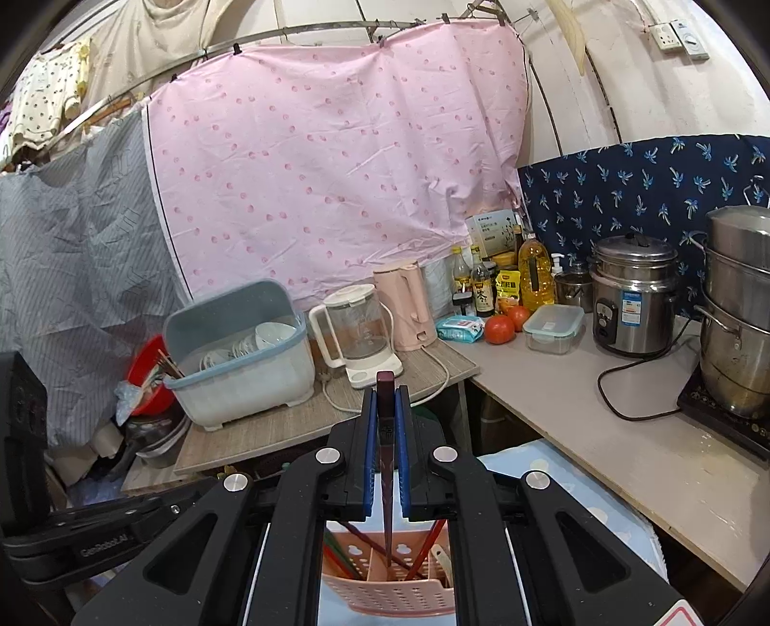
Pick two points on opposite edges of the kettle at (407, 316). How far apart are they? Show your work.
True span ~ 24.8 cm
Opposite edges: (394, 265), (416, 349)
Span in the image = sqrt((416 - 394)**2 + (349 - 265)**2) = 87 px
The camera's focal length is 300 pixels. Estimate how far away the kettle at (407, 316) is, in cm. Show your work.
Depth = focal length * true span / span in the image = 300 * 24.8 / 87 = 85.5 cm
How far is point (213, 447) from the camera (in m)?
0.61
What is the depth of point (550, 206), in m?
0.96
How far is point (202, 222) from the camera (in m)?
0.75
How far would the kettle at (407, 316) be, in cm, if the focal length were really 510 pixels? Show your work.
Depth = focal length * true span / span in the image = 510 * 24.8 / 87 = 145.4 cm
